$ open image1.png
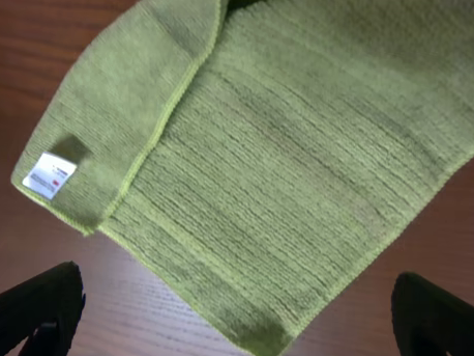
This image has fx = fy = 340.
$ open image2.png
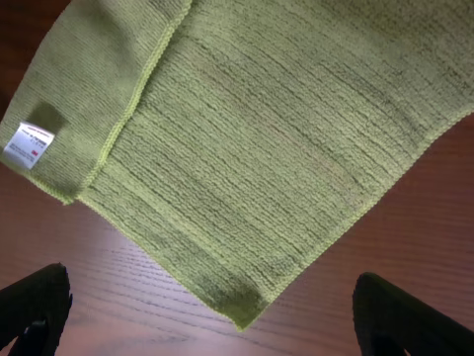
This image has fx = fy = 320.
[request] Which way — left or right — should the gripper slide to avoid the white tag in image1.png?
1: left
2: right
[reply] 2: right
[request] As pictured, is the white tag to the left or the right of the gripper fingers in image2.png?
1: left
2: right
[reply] 1: left
